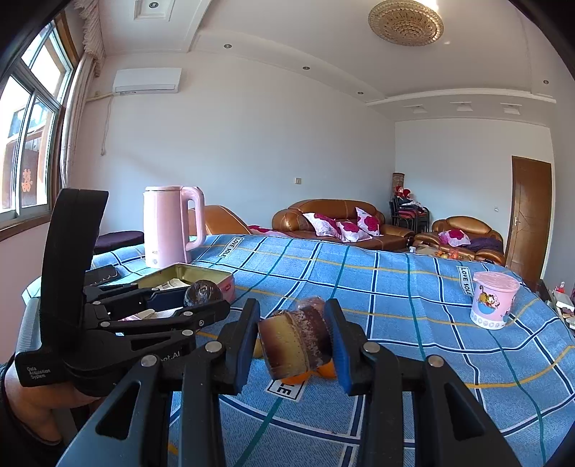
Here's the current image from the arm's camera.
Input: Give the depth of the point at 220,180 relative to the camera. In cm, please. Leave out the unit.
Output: 240.0
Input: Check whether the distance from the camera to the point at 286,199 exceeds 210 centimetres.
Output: Yes.
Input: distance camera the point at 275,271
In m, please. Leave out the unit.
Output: 0.505
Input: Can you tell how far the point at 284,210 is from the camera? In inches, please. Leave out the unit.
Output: 110.8
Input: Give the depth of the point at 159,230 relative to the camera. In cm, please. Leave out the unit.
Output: 49.6
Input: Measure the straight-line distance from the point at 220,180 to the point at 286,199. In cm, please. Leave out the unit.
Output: 94.0
